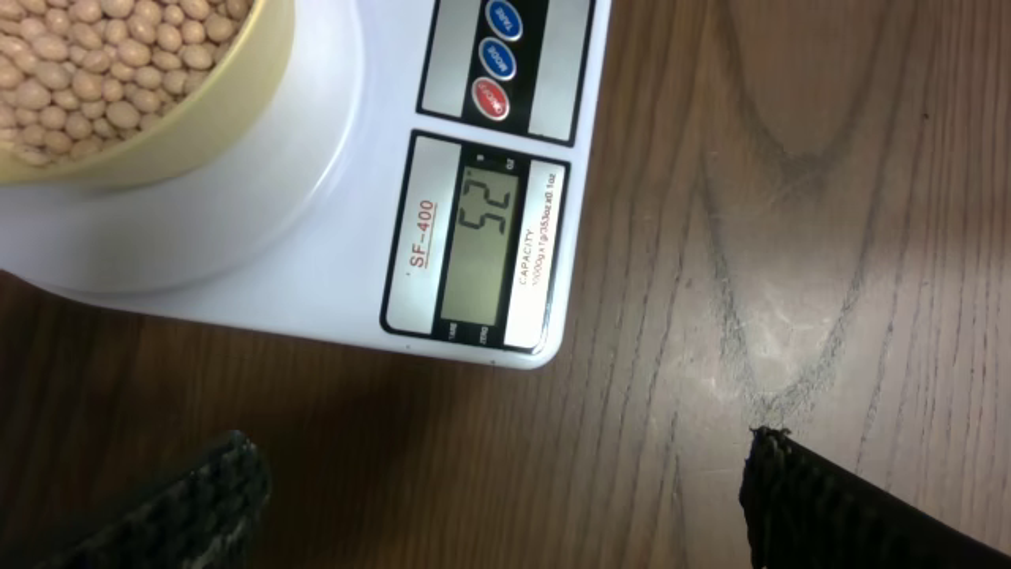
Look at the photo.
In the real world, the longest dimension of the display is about 51 mm.
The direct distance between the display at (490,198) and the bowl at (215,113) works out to 85 mm.
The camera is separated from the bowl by 118 mm.
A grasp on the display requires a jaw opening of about 19 mm.
